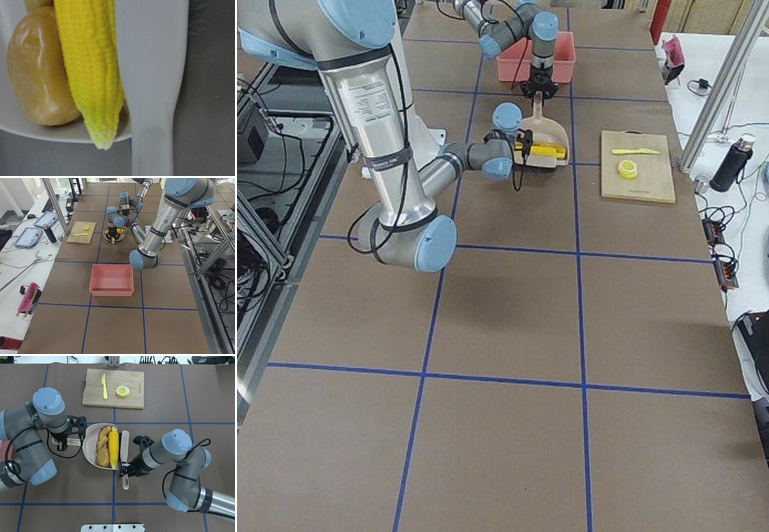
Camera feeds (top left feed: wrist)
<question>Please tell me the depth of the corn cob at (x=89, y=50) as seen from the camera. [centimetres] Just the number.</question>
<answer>14.8</answer>
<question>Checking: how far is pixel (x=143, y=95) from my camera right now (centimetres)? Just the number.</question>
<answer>11.7</answer>
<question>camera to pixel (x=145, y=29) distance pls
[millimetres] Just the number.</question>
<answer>110</answer>
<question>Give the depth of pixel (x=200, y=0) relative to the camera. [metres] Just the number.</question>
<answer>0.158</answer>
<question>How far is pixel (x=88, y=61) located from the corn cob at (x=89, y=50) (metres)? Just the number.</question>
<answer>0.007</answer>
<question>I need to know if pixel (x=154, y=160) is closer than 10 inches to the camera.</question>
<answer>Yes.</answer>
